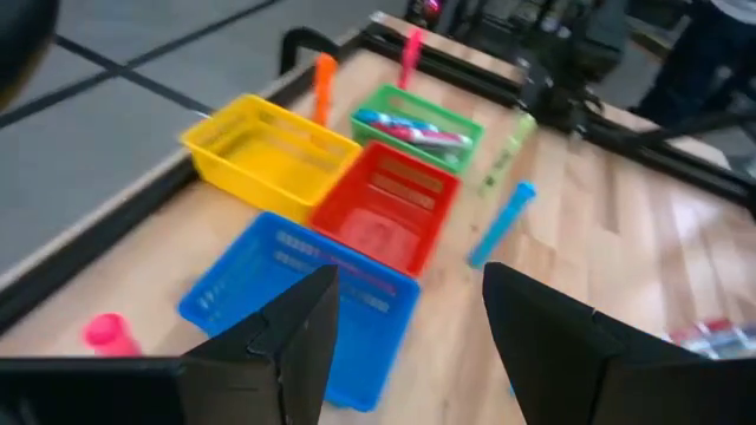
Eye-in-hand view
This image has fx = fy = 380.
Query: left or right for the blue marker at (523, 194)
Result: Right
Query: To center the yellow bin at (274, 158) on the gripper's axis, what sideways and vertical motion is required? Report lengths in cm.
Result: 13.8 cm to the left, 3.6 cm down
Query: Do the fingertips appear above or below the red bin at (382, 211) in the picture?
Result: Below
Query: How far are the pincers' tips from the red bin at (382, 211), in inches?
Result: 13.2 in
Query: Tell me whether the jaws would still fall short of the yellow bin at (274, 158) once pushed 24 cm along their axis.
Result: Yep
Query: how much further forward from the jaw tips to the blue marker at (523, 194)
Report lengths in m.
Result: 0.229 m
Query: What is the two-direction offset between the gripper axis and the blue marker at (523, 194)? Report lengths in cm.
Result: 11.6 cm to the right, 4.2 cm down
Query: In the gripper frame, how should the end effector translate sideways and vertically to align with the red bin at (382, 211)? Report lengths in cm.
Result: 0.9 cm to the left, 9.1 cm down
